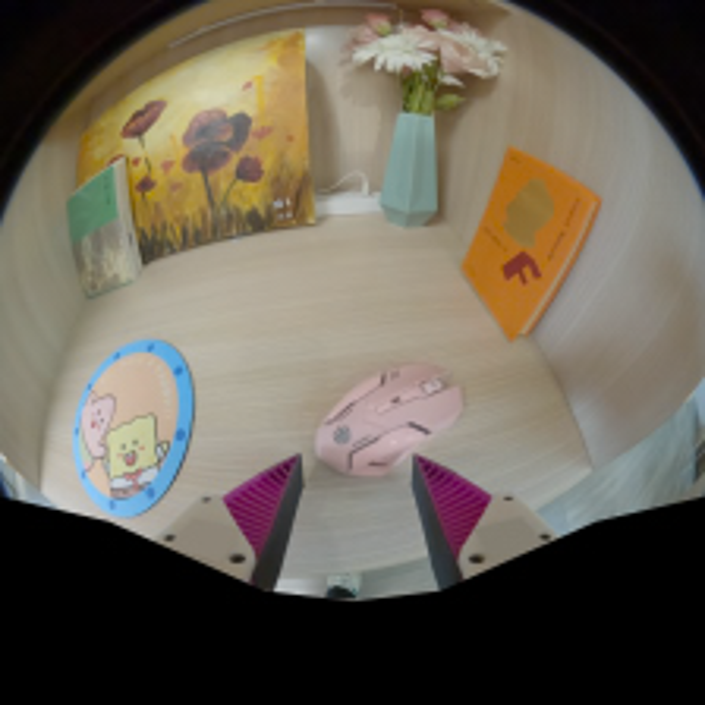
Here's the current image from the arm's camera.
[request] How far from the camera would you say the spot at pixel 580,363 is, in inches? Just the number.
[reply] 8.1
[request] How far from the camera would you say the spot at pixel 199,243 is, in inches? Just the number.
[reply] 15.4
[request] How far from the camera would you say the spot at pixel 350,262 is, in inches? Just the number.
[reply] 14.0
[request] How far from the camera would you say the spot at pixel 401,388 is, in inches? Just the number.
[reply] 7.7
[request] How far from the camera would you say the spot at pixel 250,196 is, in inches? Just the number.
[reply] 14.1
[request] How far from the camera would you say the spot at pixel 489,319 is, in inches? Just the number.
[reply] 11.7
